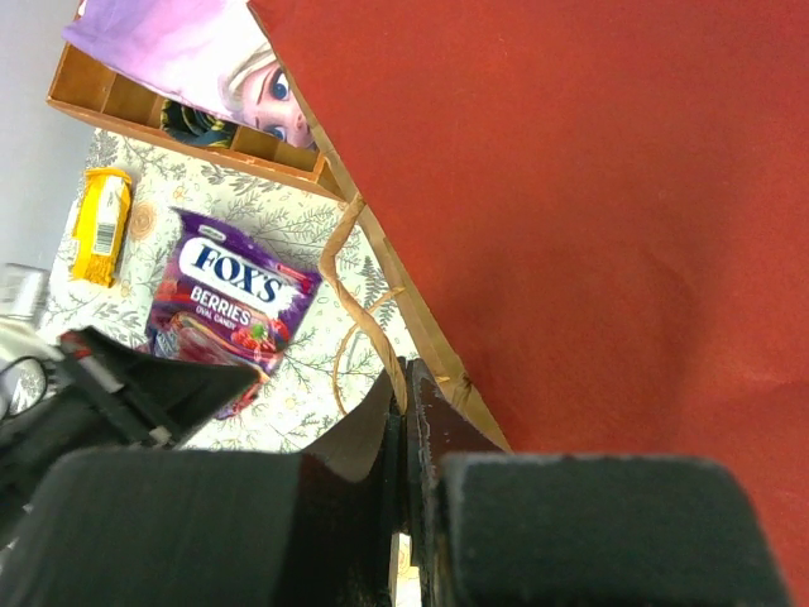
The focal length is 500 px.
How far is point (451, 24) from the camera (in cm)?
17.7
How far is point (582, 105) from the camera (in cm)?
15.9
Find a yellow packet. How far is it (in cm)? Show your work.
Position in the image: (105, 201)
Endpoints: (87, 279), (112, 168)
Apparent size = √((112 - 87)² + (279 - 168)²) = 114 px
Physical size ≈ 11.1 cm
Distance = focal length × physical size / apparent size = 500 × 11.1 / 114 = 48.7 cm
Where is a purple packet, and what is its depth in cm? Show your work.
Position in the image: (229, 306)
Endpoints: (158, 286), (283, 353)
Apparent size = √((283 - 158)² + (353 - 286)²) = 142 px
Physical size ≈ 11.9 cm
Distance = focal length × physical size / apparent size = 500 × 11.9 / 142 = 41.9 cm
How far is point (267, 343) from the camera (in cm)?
38.7
